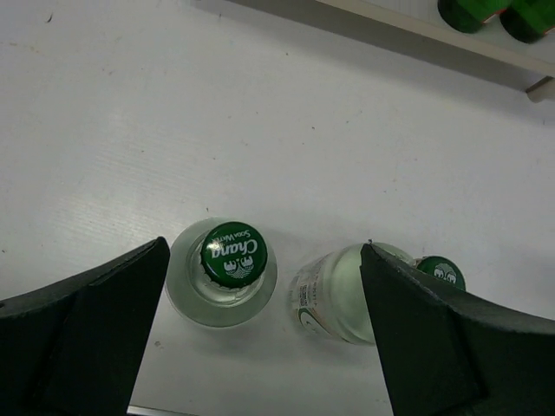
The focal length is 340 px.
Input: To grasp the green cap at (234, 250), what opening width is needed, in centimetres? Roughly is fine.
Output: It's about 3 cm across.
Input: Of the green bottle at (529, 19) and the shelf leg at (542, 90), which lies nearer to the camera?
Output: The green bottle is the nearer one.
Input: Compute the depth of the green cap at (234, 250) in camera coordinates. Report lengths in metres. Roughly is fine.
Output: Roughly 0.14 m from the viewpoint.
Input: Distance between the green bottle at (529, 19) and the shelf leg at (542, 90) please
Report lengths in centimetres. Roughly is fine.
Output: The distance is about 12 cm.
